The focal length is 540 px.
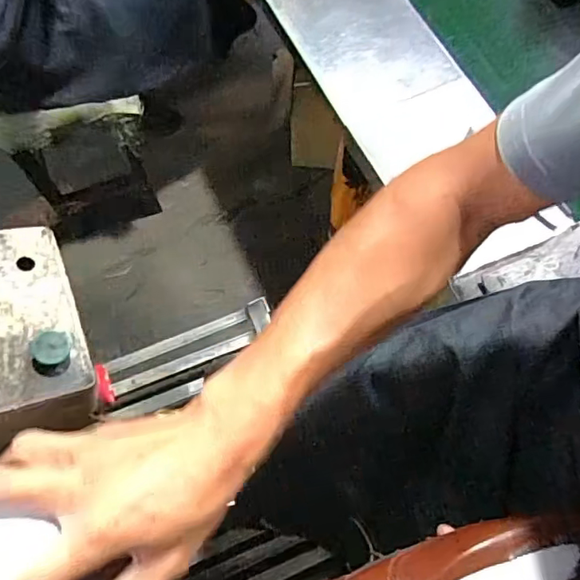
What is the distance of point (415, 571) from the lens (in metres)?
0.433

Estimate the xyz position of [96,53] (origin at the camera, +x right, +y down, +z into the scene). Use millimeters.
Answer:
(-393, -480, 1086)

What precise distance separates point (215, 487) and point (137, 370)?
881 mm

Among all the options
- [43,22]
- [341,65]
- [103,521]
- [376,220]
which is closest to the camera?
[103,521]

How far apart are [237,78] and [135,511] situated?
1.588m

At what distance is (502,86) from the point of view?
3.100ft

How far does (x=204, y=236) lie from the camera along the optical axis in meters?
1.570

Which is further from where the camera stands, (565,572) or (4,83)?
(4,83)

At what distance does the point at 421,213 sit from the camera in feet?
1.191

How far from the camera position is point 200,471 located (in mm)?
327

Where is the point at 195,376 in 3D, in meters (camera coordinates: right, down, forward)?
(-0.201, 0.186, 1.162)

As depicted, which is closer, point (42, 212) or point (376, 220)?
point (376, 220)

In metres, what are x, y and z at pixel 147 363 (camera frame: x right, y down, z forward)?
(-0.305, 0.157, 1.168)

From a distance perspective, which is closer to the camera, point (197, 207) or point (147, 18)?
point (147, 18)

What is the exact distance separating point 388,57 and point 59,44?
636mm

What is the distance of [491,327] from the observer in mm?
588

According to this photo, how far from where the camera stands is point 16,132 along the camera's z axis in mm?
1092

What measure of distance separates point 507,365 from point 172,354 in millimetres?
786

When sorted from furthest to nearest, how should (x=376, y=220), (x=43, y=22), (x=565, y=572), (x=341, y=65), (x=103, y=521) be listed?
(x=43, y=22) → (x=341, y=65) → (x=565, y=572) → (x=376, y=220) → (x=103, y=521)

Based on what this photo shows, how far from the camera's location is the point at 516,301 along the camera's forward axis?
0.607 metres

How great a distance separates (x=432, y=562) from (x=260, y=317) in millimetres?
806

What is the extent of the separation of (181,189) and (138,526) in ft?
4.478

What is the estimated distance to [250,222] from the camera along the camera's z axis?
159.6 cm
